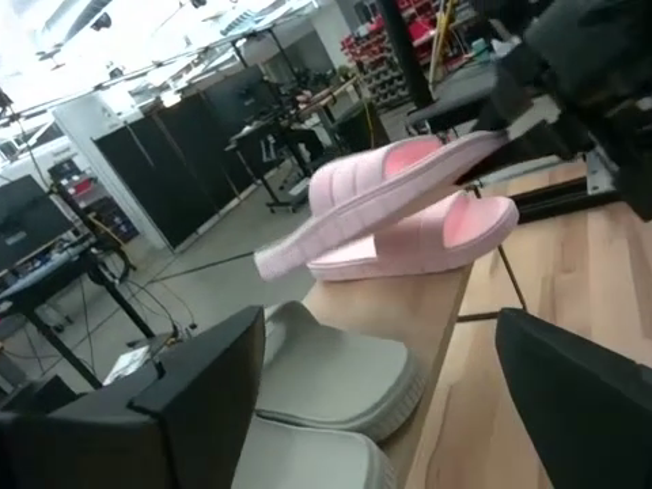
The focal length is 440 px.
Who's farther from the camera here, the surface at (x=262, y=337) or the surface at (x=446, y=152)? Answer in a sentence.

I think the surface at (x=446, y=152).

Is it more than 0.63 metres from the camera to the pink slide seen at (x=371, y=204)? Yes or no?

no

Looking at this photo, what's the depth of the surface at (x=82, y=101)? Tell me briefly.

Around 4.9 metres.

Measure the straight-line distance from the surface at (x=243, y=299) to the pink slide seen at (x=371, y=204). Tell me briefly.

approx 3.2 metres

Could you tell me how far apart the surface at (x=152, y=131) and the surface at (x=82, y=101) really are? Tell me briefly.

About 0.8 metres, straight-line.

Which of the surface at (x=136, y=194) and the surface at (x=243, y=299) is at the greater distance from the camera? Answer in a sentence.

It would be the surface at (x=136, y=194).

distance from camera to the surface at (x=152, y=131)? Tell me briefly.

Around 5.3 metres.

